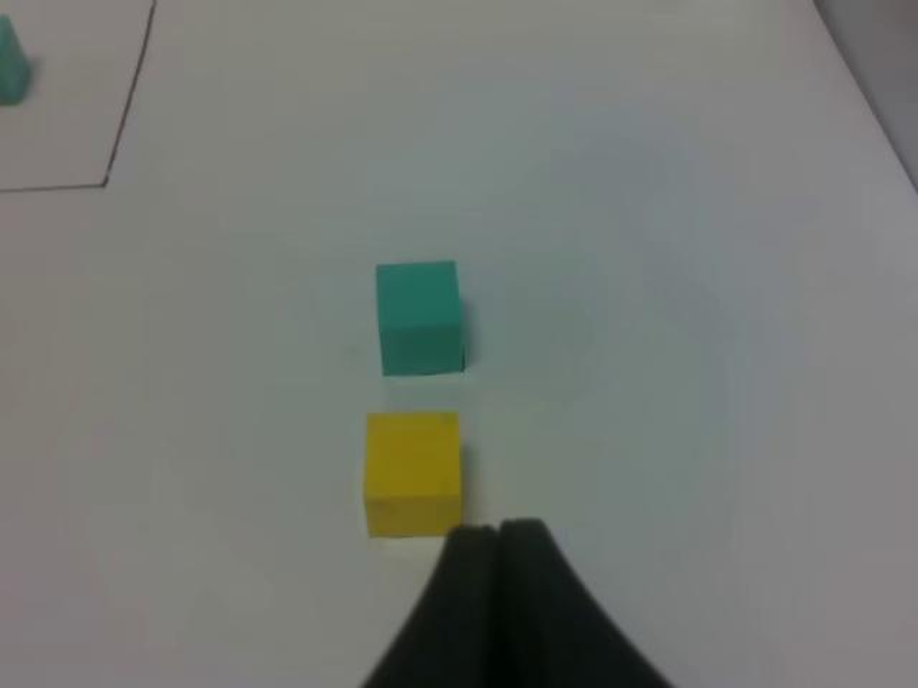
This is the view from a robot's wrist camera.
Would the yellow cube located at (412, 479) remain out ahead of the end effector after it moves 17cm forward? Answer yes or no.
Yes
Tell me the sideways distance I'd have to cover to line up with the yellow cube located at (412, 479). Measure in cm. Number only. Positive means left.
1.7
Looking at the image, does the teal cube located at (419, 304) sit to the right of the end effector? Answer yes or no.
No
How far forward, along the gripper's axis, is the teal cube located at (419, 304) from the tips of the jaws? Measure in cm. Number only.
29.6
